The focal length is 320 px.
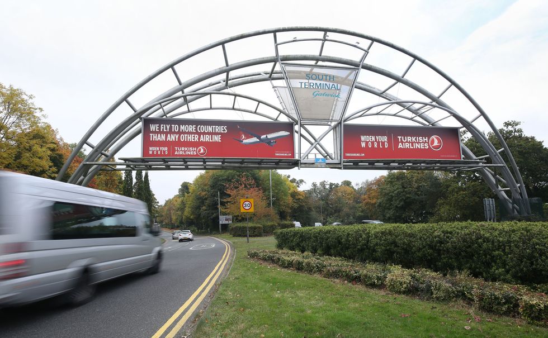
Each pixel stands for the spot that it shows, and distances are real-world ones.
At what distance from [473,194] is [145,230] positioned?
30.2 m

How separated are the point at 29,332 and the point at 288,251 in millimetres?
9512

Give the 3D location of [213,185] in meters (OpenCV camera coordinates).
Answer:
(-12.30, 3.32, 65.62)

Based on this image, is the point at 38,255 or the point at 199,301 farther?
the point at 199,301

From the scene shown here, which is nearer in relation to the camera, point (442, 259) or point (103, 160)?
point (442, 259)

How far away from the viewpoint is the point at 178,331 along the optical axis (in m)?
4.75

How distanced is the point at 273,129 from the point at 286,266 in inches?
302

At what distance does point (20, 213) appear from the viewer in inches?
204

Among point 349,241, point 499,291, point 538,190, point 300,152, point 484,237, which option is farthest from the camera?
point 538,190

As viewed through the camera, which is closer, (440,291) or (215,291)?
(440,291)

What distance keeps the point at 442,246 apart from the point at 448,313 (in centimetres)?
249

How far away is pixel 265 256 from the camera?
12.5m

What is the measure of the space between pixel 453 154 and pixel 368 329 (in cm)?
1608

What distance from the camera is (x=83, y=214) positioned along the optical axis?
684cm

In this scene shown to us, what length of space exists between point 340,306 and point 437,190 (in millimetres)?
40434

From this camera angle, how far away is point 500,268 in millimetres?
6148

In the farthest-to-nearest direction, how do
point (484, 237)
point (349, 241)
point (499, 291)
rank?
point (349, 241) → point (484, 237) → point (499, 291)

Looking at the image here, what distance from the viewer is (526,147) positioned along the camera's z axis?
1113 inches

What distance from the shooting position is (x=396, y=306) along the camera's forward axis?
5492mm

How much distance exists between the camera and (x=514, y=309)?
16.0 feet

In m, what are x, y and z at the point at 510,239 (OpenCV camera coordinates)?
(4.51, 1.35, 6.10)

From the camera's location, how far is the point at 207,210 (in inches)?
2613

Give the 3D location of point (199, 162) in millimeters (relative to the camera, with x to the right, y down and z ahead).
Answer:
(-3787, -343, 16391)
